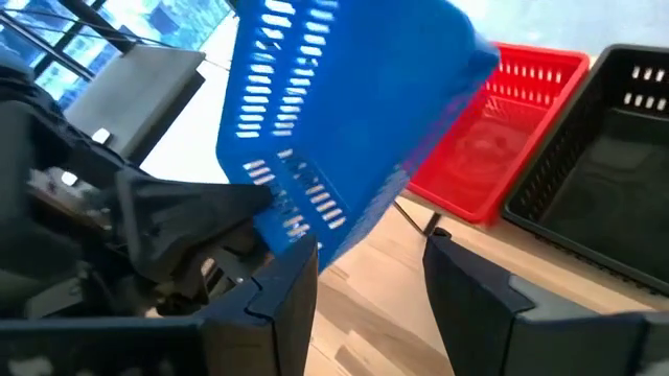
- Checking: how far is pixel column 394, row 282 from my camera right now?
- 0.457 m.
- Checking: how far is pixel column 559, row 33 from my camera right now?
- 1.517 m.
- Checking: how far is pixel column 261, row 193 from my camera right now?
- 0.219 m.
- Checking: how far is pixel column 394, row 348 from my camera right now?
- 0.417 m.
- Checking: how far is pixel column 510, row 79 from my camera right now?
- 0.310 m.
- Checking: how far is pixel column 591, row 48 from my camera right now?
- 1.407 m.
